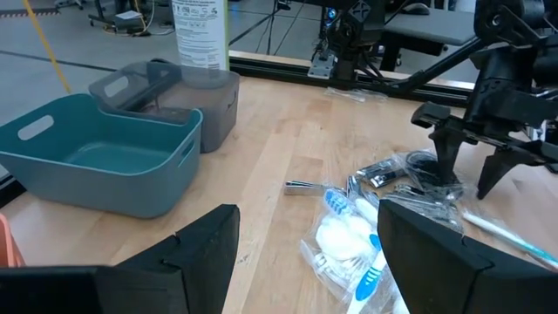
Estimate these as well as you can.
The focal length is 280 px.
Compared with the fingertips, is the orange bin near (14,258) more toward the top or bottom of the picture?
The orange bin near (14,258) is nearer the bottom of the picture than the fingertips.
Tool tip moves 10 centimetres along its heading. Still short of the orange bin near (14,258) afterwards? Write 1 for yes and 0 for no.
0
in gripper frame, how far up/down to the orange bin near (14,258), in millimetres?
You'd move 73 millimetres down.
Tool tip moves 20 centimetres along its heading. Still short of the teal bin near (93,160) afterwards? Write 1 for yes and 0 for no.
1
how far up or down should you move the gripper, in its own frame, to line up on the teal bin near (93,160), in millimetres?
It's 77 millimetres down in the gripper's frame.
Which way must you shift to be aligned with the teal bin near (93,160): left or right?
Left, judging by the image.
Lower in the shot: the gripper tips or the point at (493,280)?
The point at (493,280) is lower in the shot.
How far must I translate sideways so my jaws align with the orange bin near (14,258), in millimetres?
193 millimetres left, more or less.
